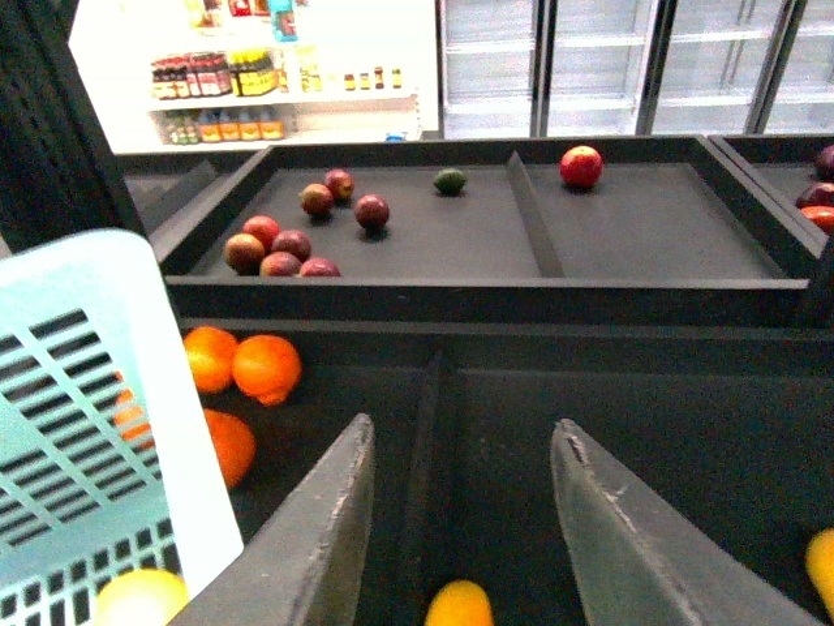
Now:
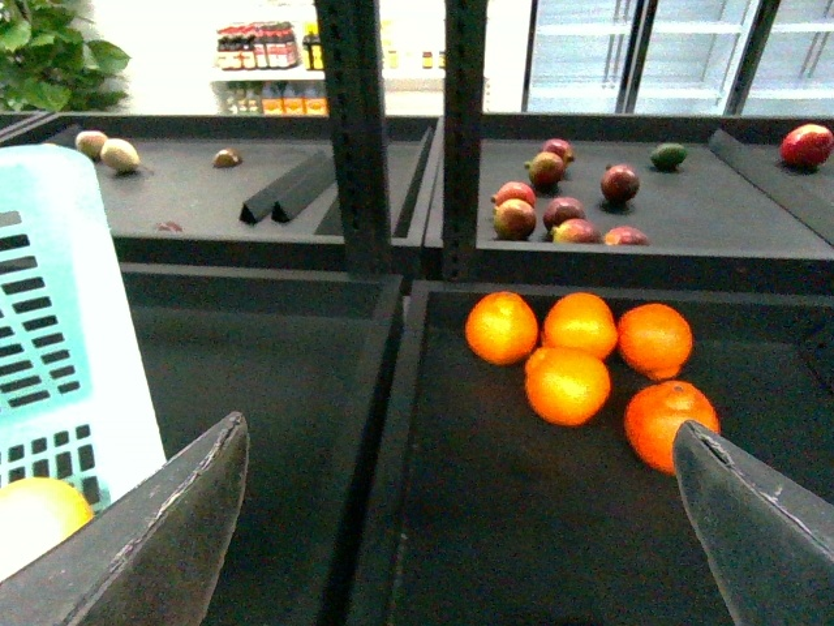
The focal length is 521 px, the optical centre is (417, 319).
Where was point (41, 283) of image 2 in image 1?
[68, 403]
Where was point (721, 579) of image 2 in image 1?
on the gripper
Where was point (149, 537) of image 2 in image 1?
on the gripper
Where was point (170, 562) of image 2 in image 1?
on the gripper
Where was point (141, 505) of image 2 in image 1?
on the gripper
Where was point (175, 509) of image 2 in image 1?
on the gripper
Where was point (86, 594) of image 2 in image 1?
on the gripper
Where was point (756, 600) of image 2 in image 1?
on the gripper
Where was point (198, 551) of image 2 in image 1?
on the gripper
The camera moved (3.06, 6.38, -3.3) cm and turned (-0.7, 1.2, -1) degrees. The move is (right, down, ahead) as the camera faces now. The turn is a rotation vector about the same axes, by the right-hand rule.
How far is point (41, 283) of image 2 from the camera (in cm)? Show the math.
In image 1: (68, 403)
Lens distortion: small
With the camera's turn undone = (68, 403) rotated by (0.7, -1.2, 1) degrees = (51, 391)
Shift in y = 391 - 283 = 108 px
Pixels from centre = 391 - 319 = 72 px
Depth = (focal length * move down - pixels from centre * move ahead) / shift = (521 * 6.38 - 72 * (-3.3)) / 108 = (3323.98 - (-237.6)) / 108 = 3561.58 / 108 = 33.0 cm
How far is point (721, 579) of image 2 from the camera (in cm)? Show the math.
In image 1: it moves with the camera, so can't triangulate
Depth by eye ≈ 8.7 cm
